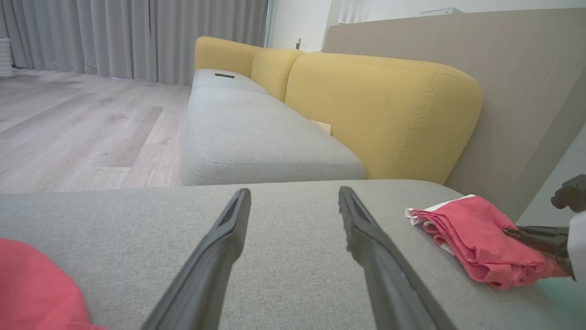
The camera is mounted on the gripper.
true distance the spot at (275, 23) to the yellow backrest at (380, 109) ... 106in
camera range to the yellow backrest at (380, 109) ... 30in
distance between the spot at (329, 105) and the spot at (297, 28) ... 63in
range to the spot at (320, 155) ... 28in
